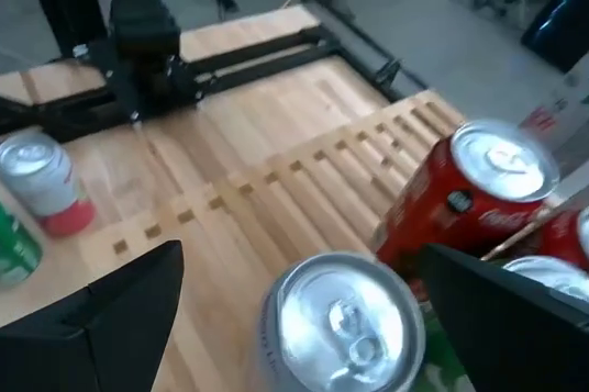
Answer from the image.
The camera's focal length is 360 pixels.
The silver-topped can at <545, 269> should sit in the middle of the final image. Trimming is not allowed, only adding canvas: which side, left or right? right
Because of the silver-topped can at <545, 269>, which side of the frame is the safe lane, right or left? left
In a Cartesian frame with y pointing up over the image, would subtracting the y of the red can at <481, 183> from the y of the silver-topped can at <545, 269> give a positive or negative number? negative
